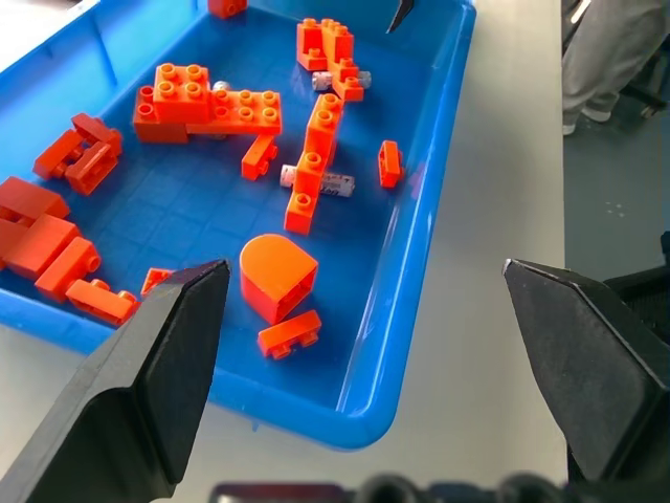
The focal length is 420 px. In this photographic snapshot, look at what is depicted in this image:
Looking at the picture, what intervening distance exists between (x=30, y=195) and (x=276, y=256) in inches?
4.84

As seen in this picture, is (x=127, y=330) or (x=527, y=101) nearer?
(x=127, y=330)

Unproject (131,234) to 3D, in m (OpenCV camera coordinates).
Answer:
(-0.106, -0.010, 0.216)

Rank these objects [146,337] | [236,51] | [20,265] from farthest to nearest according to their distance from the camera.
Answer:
[236,51], [20,265], [146,337]

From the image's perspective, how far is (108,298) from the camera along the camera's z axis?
0.584 ft

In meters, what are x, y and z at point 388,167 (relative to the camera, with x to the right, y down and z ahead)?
(0.034, -0.054, 0.257)

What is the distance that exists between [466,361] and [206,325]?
165 millimetres

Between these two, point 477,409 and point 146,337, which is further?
point 477,409

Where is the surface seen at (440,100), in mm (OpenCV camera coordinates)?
(62, -90, 241)

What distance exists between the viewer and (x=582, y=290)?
7.2cm

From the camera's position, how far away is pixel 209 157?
0.832 feet

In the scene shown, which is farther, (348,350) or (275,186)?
(275,186)

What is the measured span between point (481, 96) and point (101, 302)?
0.324 meters

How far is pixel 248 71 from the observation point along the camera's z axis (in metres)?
0.301

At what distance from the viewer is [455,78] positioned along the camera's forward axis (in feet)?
0.834

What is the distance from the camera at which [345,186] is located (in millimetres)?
247

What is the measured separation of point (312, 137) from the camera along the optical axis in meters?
0.215

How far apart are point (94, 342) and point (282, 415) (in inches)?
2.63

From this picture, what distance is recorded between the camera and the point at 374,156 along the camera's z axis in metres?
0.277

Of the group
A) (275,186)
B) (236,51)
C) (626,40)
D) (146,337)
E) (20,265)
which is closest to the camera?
(146,337)

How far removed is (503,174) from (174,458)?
292 mm

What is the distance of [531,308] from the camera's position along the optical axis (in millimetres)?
87

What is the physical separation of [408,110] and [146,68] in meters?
0.187
